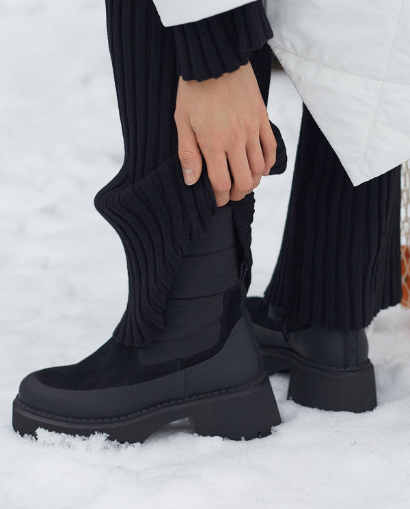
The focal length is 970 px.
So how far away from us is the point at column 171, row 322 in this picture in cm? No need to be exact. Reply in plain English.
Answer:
The camera is 106 cm from the point at column 171, row 322.
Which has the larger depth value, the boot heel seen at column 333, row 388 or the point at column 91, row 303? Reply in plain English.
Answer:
I think the point at column 91, row 303.
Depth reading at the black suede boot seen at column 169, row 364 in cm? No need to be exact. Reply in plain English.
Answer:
Looks like 106 cm.
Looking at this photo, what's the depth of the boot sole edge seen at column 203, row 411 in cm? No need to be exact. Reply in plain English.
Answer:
The depth is 107 cm.
